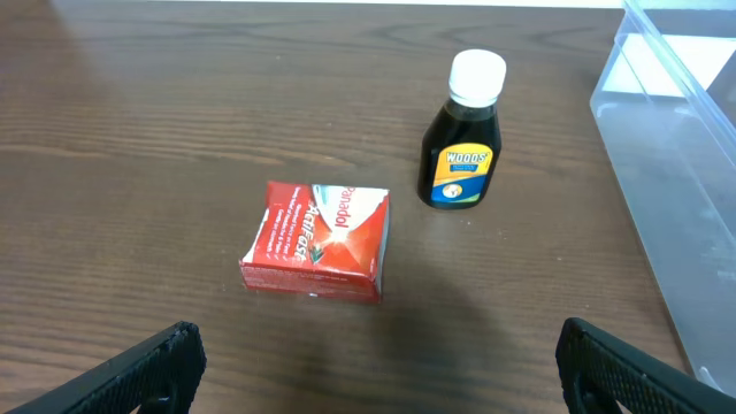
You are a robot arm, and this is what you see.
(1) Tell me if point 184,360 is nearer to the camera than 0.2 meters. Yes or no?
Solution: yes
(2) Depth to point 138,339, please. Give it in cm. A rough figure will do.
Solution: approximately 22 centimeters
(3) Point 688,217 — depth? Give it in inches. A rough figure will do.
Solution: approximately 8 inches
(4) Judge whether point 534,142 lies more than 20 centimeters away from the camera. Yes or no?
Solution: yes
